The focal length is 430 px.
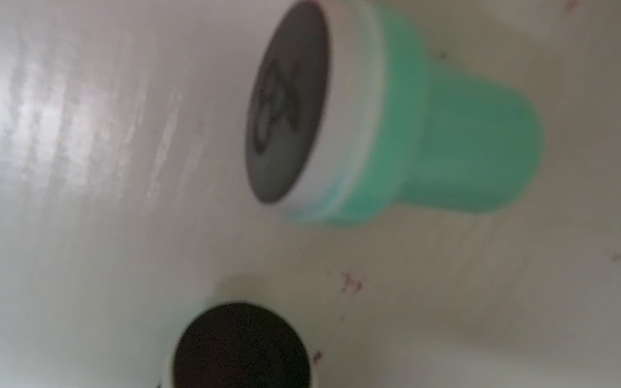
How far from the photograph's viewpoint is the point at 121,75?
6.1 centimetres

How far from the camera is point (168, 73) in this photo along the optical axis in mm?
63

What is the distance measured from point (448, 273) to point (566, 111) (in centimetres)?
3.6

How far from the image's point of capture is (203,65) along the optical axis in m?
0.063

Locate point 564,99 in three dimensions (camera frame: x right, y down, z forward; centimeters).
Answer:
(4.3, -1.6, 8.4)

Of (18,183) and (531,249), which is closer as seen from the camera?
(18,183)

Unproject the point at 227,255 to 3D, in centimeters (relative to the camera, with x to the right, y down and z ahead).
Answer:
(-1.7, 1.1, 8.5)

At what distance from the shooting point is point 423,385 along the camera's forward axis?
11.4 centimetres

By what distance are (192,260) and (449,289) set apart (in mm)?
55

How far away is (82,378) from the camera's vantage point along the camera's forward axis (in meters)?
0.092

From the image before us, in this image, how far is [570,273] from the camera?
10.5 centimetres

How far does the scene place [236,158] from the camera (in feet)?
0.244

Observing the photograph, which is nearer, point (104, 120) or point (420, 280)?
point (104, 120)

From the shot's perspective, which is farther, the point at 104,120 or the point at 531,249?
the point at 531,249

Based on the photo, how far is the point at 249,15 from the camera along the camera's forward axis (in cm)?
6.1

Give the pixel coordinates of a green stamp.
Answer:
(240, 375)

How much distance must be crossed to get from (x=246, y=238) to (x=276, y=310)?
18mm
